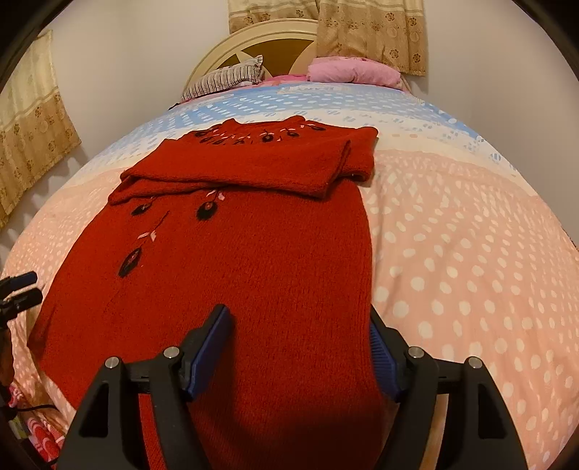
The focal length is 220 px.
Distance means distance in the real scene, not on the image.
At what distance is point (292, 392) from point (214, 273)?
8.7cm

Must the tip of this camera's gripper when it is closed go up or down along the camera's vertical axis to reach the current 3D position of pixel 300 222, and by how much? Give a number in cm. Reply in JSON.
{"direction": "up", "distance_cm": 5.6}

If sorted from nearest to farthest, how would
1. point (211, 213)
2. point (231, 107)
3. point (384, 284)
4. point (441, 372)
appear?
point (441, 372) < point (384, 284) < point (211, 213) < point (231, 107)

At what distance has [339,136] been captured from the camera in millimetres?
294

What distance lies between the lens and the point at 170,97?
1.526 m

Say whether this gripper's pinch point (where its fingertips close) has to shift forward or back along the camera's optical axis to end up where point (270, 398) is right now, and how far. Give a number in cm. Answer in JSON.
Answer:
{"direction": "back", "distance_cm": 4.3}

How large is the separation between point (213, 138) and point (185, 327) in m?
0.367

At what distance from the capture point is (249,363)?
0.327 ft

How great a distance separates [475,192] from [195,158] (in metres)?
0.364

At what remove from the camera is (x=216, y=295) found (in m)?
0.126

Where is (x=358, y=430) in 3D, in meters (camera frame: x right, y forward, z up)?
(0.030, 0.071, -0.081)

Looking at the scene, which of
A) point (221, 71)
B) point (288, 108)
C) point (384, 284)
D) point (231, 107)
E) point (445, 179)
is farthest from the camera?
point (221, 71)

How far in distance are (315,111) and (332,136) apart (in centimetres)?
19.6

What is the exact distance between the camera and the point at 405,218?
159 millimetres

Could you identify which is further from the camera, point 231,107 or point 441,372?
point 231,107

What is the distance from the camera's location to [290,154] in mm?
225

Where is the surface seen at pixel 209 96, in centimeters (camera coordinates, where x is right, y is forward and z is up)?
(-52.7, 111.3, 98.9)

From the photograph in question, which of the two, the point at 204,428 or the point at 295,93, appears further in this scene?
the point at 295,93

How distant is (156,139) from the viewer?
47.4 cm

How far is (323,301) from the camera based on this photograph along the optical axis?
0.392 ft

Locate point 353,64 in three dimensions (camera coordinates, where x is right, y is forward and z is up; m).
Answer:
(0.341, 0.868, 1.017)

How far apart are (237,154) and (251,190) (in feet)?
0.273

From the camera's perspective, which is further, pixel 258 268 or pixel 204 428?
pixel 258 268

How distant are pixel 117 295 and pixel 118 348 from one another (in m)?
0.046

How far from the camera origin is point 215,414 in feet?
0.265

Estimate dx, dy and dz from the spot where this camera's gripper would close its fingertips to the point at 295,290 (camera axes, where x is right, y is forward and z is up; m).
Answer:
(0.001, -0.003, 0.013)

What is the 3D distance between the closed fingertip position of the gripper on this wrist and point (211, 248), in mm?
74
